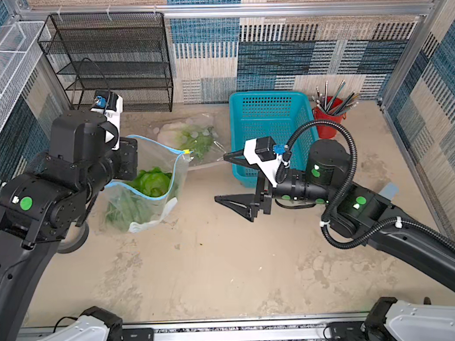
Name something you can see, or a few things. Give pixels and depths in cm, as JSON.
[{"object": "white wire mesh tray", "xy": [3, 77], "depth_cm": 82.9}]
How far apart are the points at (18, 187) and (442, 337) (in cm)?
67.4
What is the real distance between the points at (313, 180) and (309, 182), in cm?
1.5
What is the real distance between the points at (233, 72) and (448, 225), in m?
0.80
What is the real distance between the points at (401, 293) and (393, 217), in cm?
46.3
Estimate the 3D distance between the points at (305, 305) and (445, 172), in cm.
56.1
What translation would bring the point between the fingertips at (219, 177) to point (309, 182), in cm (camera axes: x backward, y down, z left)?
7.2, -0.1, -14.9
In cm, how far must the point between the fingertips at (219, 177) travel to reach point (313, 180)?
17.5
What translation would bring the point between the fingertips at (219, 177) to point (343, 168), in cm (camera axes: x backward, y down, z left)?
12.7, -3.0, -18.5
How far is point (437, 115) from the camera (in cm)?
98.5
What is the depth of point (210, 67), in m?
1.15
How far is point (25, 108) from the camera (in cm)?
100.8
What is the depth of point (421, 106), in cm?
106.0
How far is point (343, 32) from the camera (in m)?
1.06
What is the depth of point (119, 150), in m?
0.54
